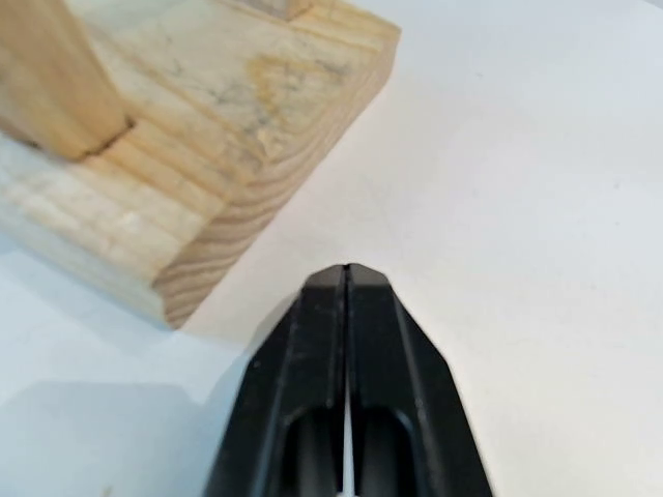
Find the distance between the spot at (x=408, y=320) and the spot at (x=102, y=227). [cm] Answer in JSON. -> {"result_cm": 7.5}
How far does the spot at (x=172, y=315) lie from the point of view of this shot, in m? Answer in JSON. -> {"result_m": 0.086}
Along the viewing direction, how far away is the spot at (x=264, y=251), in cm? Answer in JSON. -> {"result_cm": 10.4}
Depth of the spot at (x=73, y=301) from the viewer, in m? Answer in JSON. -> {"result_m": 0.091}
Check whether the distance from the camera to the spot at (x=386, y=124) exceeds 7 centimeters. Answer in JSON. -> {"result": true}
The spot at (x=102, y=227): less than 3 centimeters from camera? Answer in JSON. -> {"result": false}
